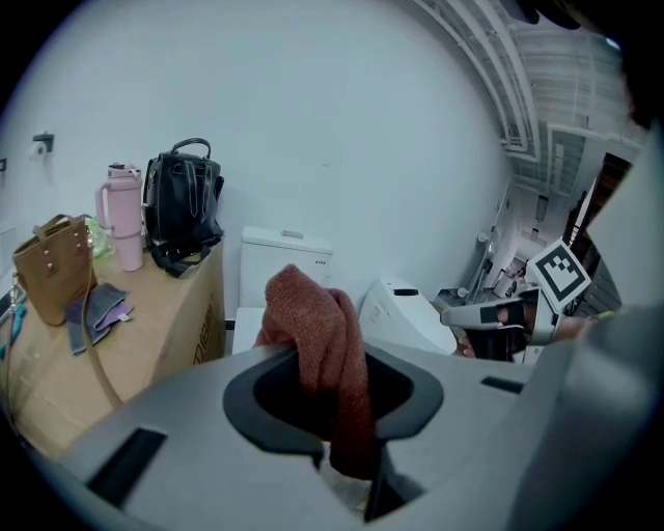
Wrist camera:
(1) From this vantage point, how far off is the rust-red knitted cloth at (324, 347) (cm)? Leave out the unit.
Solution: 7.5
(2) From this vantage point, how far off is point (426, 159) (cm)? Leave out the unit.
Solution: 84.0
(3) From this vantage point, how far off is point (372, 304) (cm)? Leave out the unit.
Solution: 101.7
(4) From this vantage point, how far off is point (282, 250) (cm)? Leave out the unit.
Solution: 54.6
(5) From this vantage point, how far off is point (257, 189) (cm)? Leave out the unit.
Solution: 59.1
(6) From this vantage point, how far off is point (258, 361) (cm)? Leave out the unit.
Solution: 6.6
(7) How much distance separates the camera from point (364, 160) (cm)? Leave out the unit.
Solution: 70.7
